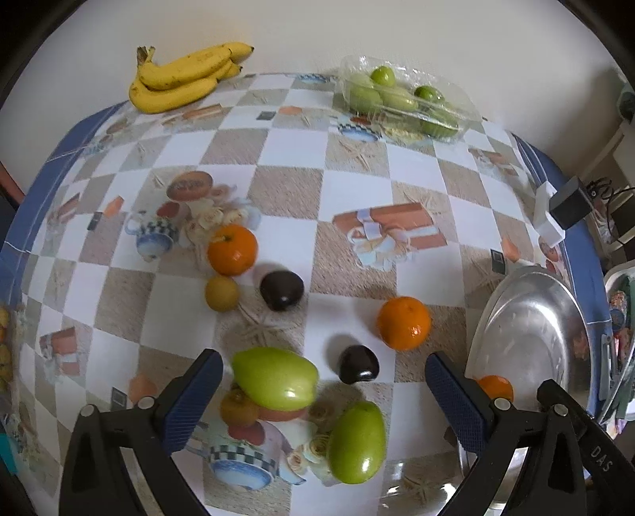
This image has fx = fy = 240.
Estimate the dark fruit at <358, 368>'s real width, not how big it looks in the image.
26 millimeters.
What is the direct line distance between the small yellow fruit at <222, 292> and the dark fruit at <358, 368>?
101 millimeters.
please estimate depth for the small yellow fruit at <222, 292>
152 millimeters.
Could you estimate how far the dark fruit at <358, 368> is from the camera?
143 millimeters.
